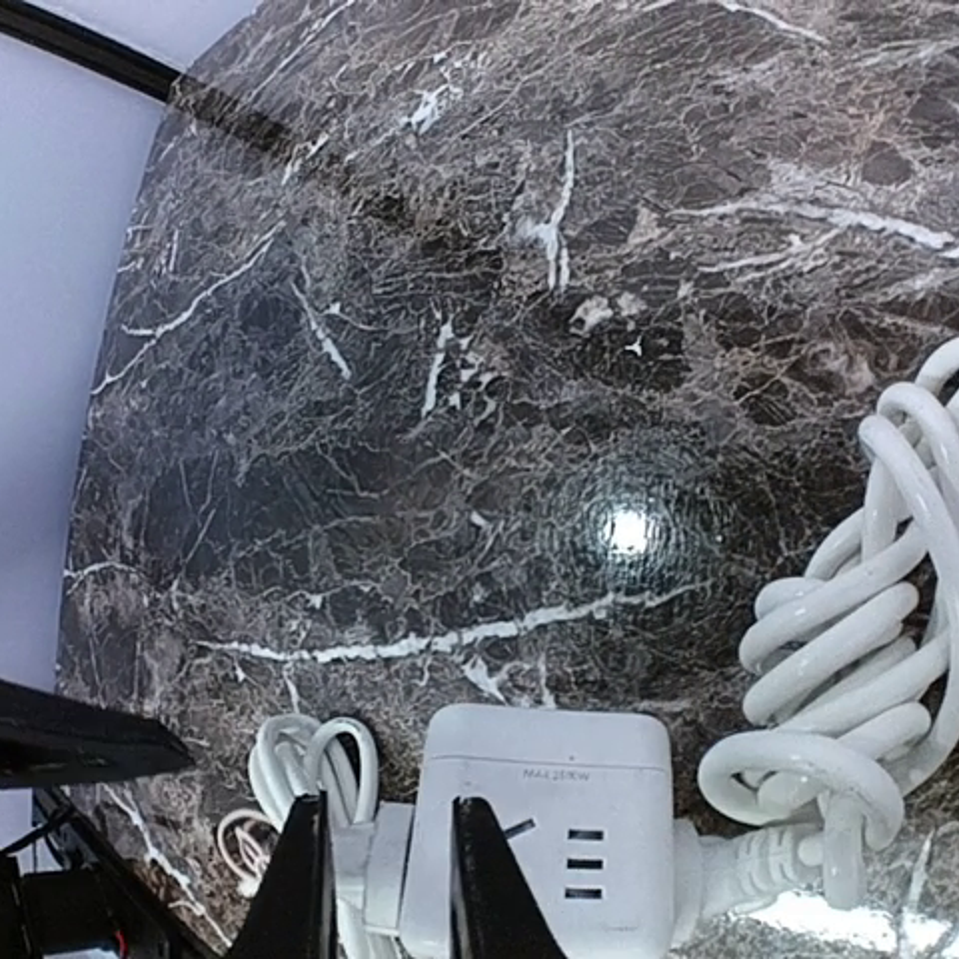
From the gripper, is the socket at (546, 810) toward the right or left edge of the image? Right
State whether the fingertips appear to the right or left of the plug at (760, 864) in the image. Left
